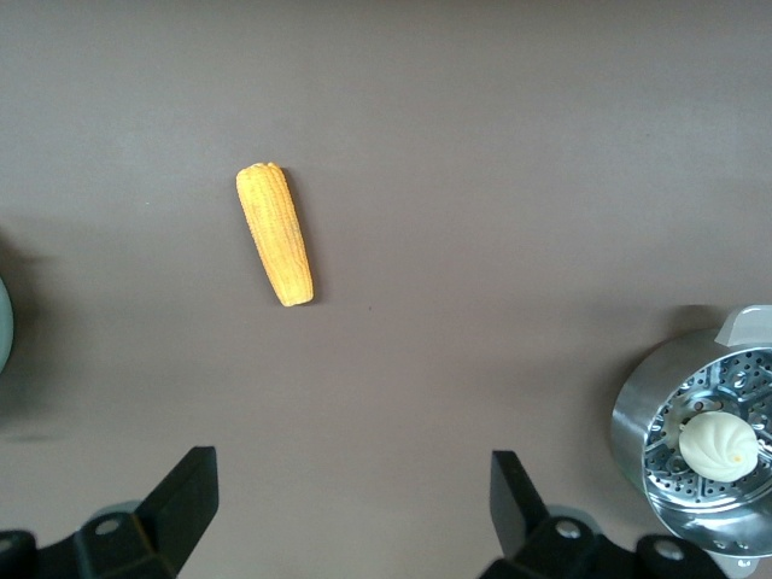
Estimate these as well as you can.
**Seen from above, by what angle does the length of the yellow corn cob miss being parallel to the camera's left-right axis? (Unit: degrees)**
Roughly 75 degrees

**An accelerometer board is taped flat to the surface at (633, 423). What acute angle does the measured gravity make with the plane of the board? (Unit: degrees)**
Roughly 1 degree

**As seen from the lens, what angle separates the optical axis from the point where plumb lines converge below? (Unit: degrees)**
Roughly 10 degrees

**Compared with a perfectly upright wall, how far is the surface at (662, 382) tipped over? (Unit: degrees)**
Roughly 1 degree

